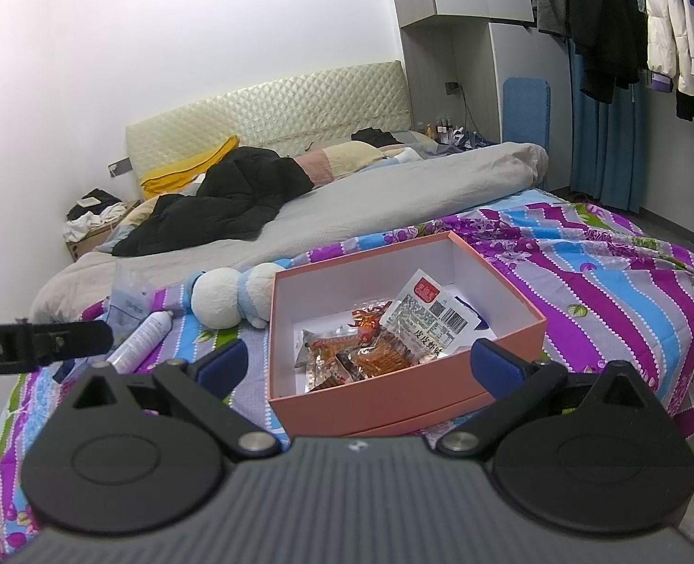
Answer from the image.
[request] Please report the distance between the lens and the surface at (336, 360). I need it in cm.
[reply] 50.3 cm
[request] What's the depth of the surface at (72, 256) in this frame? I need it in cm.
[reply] 157.4 cm
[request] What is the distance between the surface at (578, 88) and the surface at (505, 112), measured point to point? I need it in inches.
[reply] 29.6 in
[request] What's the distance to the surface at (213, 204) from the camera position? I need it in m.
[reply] 0.972 m
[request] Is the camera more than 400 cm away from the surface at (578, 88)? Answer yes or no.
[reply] no
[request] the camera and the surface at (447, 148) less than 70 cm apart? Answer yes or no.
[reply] no
